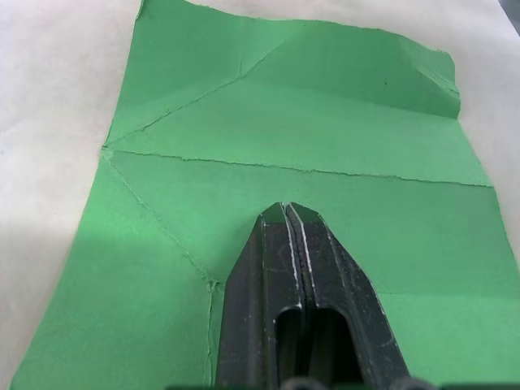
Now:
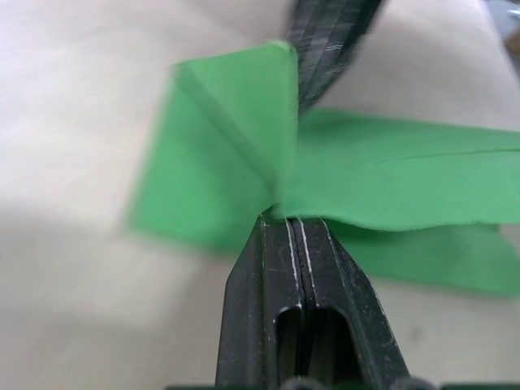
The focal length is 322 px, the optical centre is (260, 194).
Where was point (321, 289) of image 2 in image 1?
on the gripper
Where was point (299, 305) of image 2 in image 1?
on the gripper
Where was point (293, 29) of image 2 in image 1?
moved
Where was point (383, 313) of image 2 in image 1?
on the gripper
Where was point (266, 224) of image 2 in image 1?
on the gripper
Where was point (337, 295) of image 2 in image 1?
on the gripper
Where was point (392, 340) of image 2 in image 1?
on the gripper
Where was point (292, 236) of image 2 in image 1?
on the gripper
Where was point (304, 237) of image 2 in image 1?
on the gripper
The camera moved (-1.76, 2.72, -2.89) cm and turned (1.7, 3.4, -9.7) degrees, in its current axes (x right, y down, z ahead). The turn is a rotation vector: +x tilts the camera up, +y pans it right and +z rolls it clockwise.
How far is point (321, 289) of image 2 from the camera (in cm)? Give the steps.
In image 1: it moves with the camera, so can't triangulate
Estimated depth ≈ 6.1 cm
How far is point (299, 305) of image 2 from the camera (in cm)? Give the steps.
In image 1: it moves with the camera, so can't triangulate
Estimated depth ≈ 5.8 cm
